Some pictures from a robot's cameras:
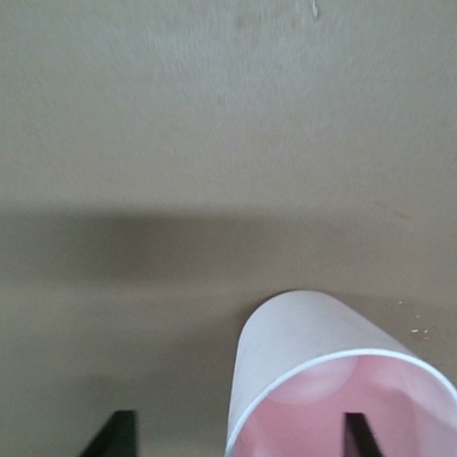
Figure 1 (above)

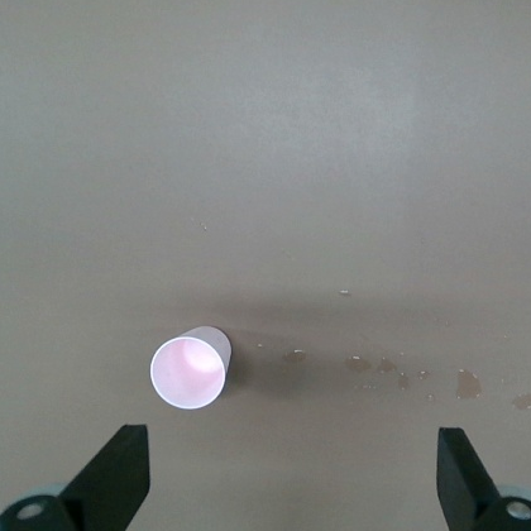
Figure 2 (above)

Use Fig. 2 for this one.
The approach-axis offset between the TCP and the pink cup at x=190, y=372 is 389 mm.
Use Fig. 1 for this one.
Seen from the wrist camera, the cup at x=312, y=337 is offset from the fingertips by 25 mm to the right.
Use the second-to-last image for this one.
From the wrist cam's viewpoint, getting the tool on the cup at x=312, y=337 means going up.
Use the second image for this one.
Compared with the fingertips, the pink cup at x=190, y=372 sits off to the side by 146 mm to the left.
